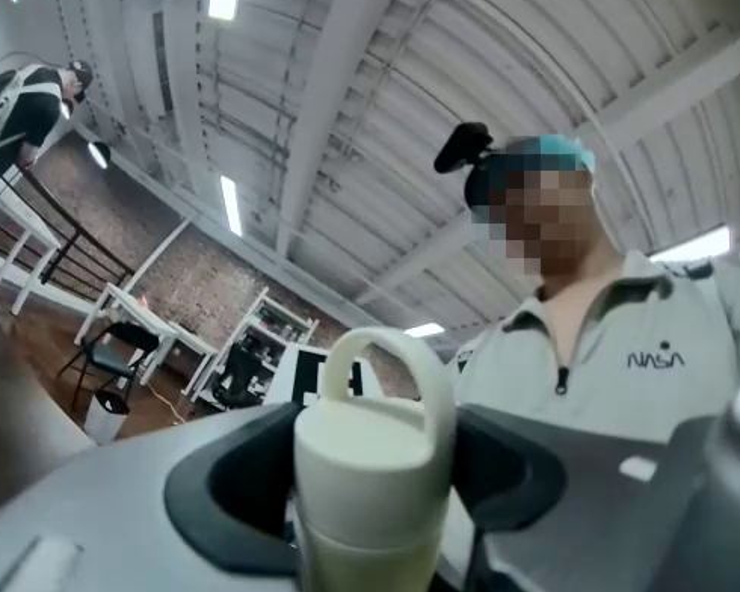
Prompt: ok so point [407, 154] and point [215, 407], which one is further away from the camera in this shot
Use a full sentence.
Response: Measured from the camera, the farther of point [407, 154] and point [215, 407] is point [215, 407].

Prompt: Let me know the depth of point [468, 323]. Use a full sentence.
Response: The distance from the camera to point [468, 323] is 3.33 m.

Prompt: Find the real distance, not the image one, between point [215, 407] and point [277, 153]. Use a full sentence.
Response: From point [215, 407] to point [277, 153] it is 3.19 m.

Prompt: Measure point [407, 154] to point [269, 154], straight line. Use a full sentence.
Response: The real-world distance between point [407, 154] and point [269, 154] is approximately 1.57 m.

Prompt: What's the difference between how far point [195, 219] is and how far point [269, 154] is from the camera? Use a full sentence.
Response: Along the optical axis, point [195, 219] is offset behind point [269, 154] by 1.10 m.

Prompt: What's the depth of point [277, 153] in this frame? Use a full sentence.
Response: Relative to the camera, point [277, 153] sits at a depth of 2.13 m.

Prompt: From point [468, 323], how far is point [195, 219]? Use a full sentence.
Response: Between point [468, 323] and point [195, 219], the distance is 4.88 m.

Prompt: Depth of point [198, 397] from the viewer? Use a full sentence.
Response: Along the camera's viewing axis, point [198, 397] is 2.43 m out.

